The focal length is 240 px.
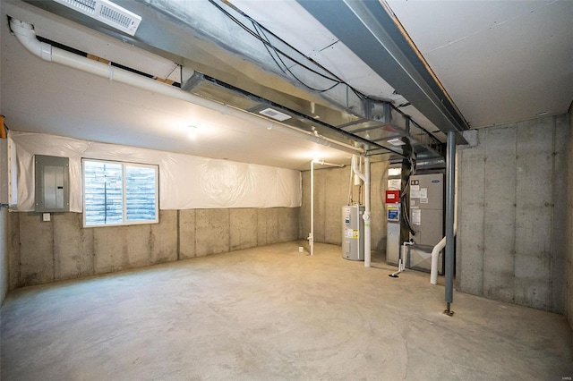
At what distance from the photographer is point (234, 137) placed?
11.9ft

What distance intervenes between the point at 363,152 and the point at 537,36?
2942 millimetres

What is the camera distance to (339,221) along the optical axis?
6.57 m

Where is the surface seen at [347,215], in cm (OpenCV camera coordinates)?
(129, 54, 507)

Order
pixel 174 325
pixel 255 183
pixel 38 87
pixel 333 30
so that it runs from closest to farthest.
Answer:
pixel 333 30 < pixel 38 87 < pixel 174 325 < pixel 255 183

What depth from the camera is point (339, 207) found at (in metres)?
6.54

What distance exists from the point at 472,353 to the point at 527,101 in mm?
2377

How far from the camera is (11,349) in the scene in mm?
2039

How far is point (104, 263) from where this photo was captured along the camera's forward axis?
412 cm

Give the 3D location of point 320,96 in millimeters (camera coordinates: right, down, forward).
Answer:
(248, -698, 1772)

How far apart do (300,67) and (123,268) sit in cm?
460

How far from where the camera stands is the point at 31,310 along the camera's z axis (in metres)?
2.72

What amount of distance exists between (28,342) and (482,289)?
4.98 m

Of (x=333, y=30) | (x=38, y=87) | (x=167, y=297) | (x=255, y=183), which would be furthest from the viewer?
(x=255, y=183)

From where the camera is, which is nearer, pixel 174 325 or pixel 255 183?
pixel 174 325

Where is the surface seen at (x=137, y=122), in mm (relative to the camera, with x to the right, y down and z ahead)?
(-1828, -840, 2943)

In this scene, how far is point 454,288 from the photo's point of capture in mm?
3428

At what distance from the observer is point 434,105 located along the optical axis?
201 centimetres

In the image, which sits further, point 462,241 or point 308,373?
point 462,241

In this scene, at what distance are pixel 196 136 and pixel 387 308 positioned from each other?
3.42 m

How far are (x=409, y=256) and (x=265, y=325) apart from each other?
3134mm

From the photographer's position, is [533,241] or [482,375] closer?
[482,375]

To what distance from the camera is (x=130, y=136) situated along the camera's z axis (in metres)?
3.65
